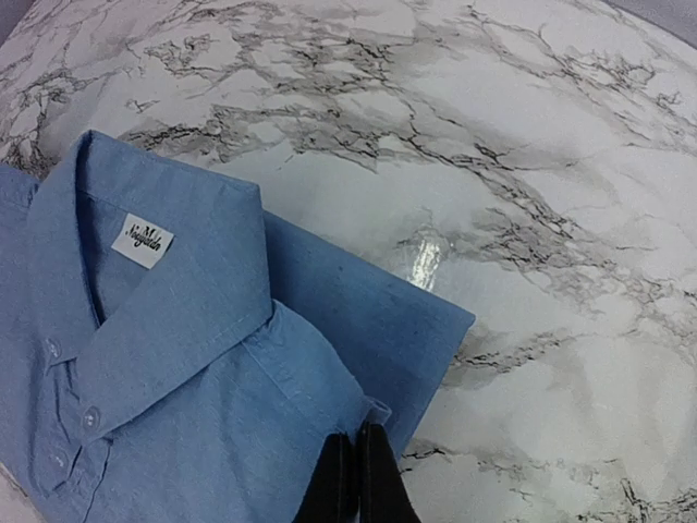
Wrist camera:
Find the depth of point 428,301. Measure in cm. approximately 14.3 cm
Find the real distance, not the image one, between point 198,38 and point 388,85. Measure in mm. approximately 158 mm
